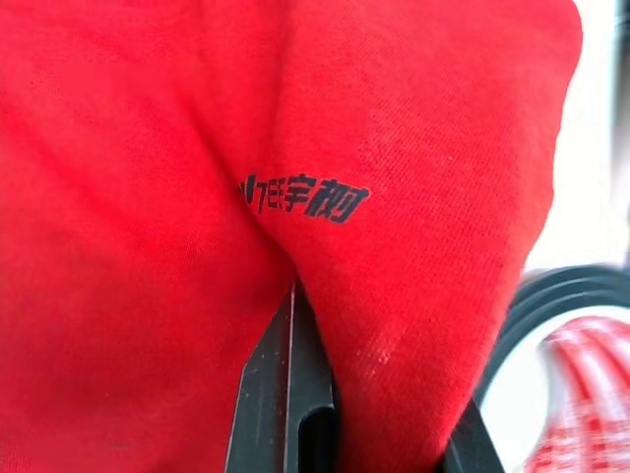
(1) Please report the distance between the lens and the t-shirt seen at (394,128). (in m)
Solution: I'd estimate 0.071 metres.
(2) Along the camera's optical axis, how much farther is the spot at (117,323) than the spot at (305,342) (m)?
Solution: Something like 0.027 metres.
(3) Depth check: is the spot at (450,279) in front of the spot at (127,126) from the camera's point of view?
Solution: Yep
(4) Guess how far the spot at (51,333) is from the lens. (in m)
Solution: 0.091 metres or so.
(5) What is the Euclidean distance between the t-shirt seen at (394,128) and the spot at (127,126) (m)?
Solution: It comes to 0.070 metres.
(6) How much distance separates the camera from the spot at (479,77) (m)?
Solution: Maybe 0.077 metres.
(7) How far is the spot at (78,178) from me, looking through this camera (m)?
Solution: It's about 0.096 metres away.
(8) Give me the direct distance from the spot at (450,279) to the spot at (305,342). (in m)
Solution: roughly 0.025 metres
